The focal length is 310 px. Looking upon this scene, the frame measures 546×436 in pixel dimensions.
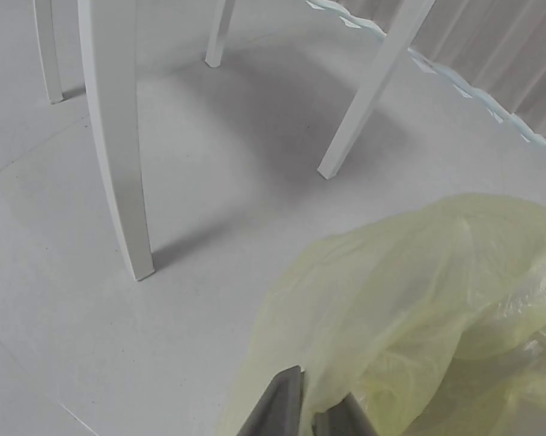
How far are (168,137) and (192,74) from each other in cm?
21.1

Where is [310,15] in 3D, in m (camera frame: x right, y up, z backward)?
(0.135, 0.795, -1.077)

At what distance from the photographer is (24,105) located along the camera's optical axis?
44.3cm

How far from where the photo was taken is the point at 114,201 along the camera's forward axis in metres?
0.237

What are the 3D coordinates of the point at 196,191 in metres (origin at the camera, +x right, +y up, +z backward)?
(-0.108, 0.037, -0.437)

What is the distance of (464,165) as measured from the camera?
705 millimetres

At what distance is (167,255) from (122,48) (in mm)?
265

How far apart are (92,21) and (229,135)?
0.400m

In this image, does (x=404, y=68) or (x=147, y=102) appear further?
(x=404, y=68)

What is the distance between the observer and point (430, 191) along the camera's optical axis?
594 mm

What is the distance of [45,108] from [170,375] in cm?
47.5

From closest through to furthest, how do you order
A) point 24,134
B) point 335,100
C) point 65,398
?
1. point 65,398
2. point 24,134
3. point 335,100

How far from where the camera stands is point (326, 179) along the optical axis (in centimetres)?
52.3

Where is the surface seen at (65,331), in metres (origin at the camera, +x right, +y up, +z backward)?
(-0.221, -0.120, -0.287)

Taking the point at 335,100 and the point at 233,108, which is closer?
the point at 233,108

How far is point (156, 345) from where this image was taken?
12.14 inches

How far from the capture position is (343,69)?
832 mm

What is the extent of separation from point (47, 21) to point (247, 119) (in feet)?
1.219

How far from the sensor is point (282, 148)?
541 millimetres

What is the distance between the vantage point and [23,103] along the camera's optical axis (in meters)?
0.446

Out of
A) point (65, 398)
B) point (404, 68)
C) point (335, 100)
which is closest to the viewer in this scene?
point (65, 398)

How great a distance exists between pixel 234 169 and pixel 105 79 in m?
0.329

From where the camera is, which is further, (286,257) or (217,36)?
(217,36)
